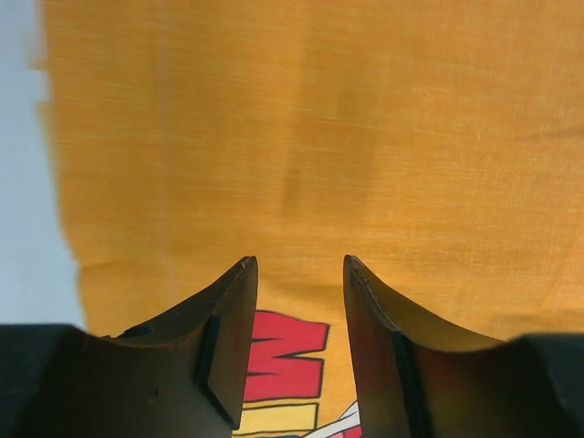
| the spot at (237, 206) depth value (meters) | 0.180 |
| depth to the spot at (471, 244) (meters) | 0.204 |
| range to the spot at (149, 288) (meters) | 0.193 |
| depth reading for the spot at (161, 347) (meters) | 0.055 |
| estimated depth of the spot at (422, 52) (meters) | 0.160 |
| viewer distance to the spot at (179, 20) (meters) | 0.146 |
